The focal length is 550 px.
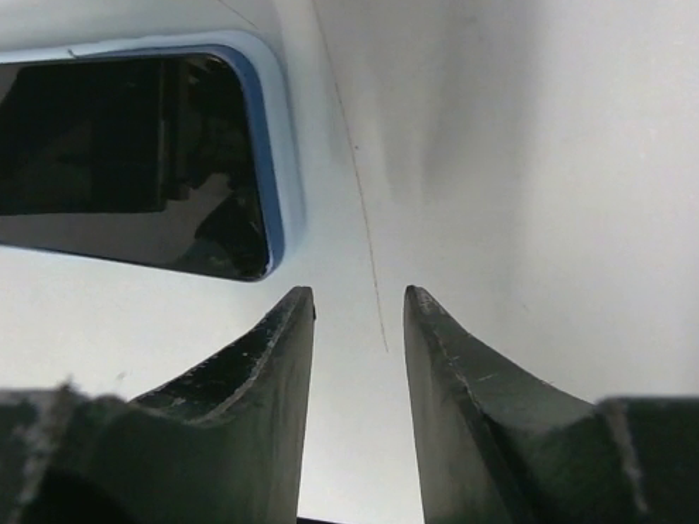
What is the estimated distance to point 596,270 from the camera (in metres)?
0.159

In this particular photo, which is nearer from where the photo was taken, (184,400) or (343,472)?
(184,400)

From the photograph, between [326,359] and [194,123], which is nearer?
[194,123]

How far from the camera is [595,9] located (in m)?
0.127

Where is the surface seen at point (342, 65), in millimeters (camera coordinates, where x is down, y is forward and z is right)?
(-56, 155, -2)

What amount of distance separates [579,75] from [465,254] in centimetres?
6.1

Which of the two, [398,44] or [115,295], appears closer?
[398,44]

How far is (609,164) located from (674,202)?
0.020 metres

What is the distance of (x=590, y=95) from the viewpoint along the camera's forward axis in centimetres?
13.7

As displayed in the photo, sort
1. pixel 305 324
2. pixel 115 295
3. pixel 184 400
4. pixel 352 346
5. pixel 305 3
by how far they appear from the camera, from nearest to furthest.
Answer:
pixel 184 400
pixel 305 324
pixel 305 3
pixel 352 346
pixel 115 295

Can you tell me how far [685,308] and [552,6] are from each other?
9.2cm

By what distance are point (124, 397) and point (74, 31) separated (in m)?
0.164

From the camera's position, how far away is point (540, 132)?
0.476 feet

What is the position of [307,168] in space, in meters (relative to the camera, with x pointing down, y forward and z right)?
(-0.030, 0.175, -0.014)

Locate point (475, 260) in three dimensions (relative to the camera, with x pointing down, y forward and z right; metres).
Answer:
(-0.001, 0.170, 0.038)

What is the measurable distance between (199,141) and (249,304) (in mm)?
71

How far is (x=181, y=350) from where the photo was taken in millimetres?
236

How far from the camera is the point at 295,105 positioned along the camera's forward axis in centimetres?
16.6

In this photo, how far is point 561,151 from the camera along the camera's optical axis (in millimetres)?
146

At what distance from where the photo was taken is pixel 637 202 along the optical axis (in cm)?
14.6

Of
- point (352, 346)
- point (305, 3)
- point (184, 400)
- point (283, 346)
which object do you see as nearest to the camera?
point (184, 400)

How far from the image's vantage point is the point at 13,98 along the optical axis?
0.185 metres
